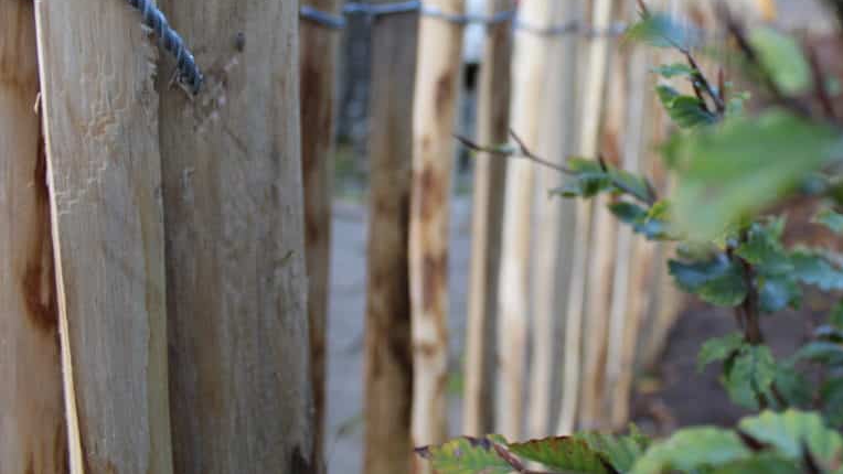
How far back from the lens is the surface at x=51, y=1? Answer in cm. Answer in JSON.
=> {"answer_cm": 72.3}
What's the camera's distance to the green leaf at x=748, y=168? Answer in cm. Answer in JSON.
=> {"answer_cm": 51.2}
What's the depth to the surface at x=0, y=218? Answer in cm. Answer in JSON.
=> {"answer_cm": 76.7}
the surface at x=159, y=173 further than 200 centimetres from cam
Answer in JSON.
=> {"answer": false}
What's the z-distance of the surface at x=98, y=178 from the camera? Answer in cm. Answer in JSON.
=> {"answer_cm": 73.2}
